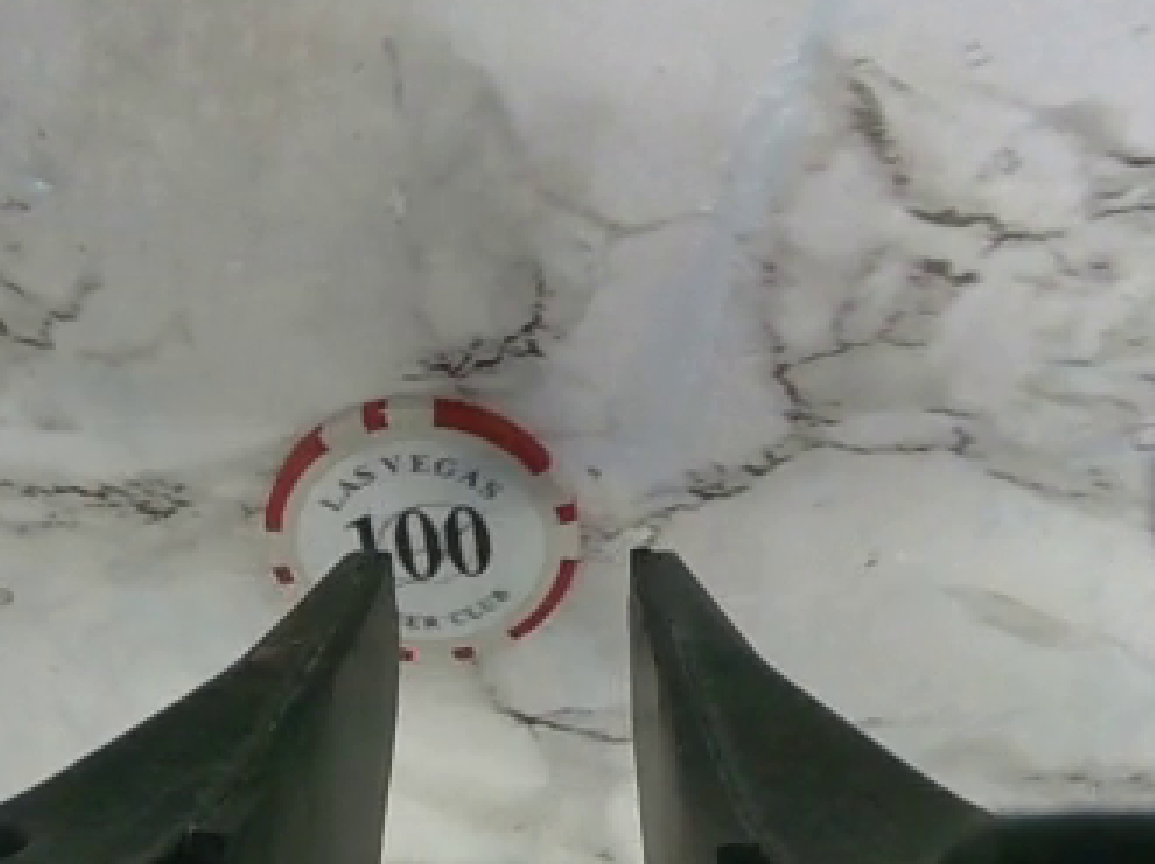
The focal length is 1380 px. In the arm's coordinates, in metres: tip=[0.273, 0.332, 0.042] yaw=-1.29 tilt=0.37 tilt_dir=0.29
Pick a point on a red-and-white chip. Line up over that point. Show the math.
Red-and-white chip: pixel (439, 484)
Spot straight below the gripper: (520, 456)
Offset right in the image ≈ -0.011 m
Offset up in the image ≈ -0.004 m
Image right, in the arm's axes = (cos(yaw), sin(yaw)) = (cos(-1.29), sin(-1.29)) = (0.277, -0.961)
Image up, in the arm's axes = (-sin(yaw), cos(yaw)) = (0.961, 0.277)
Move = offset right × image right + offset up × image up = -0.011 × (0.277, -0.961) + (-0.004) × (0.961, 0.277) = (-0.007, 0.009) m
New position = tip + move = (0.273, 0.332) + (-0.007, 0.009) = (0.266, 0.341) m
Length of the move = √((-0.007)² + 0.009²) = 0.011 m
Lined up already (within 0.02 m)? 0.011 < 0.02, so yes
